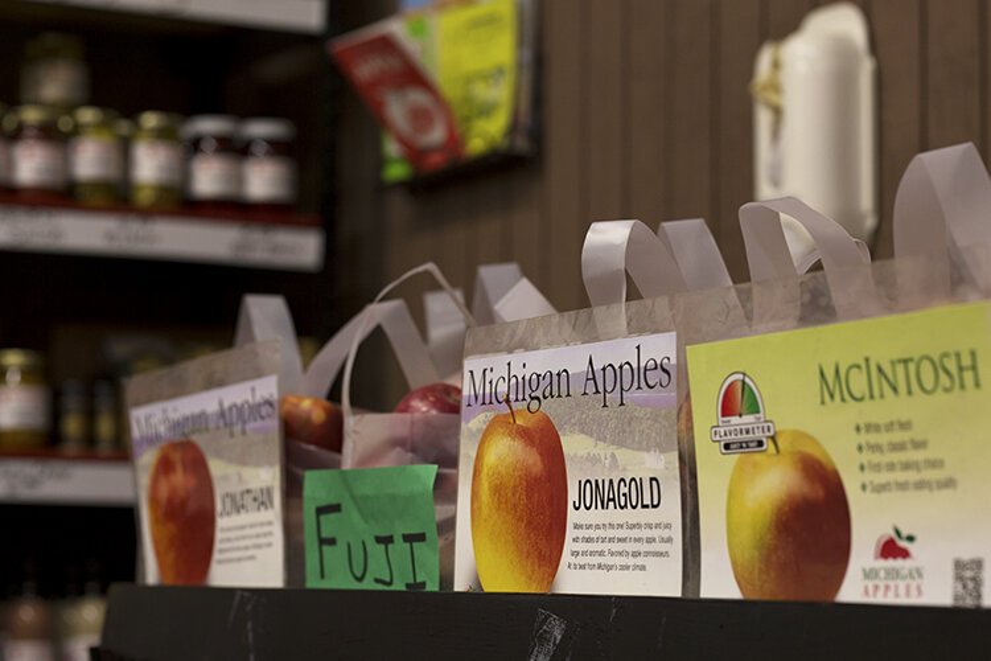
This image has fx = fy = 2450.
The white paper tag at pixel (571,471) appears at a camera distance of 4.1ft.
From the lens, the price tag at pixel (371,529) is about 4.5ft away.
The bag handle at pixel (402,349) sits 5.0ft from the camera.
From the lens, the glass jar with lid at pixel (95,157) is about 12.3ft away.
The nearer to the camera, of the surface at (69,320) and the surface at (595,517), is the surface at (595,517).
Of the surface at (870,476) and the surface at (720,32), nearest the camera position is the surface at (870,476).
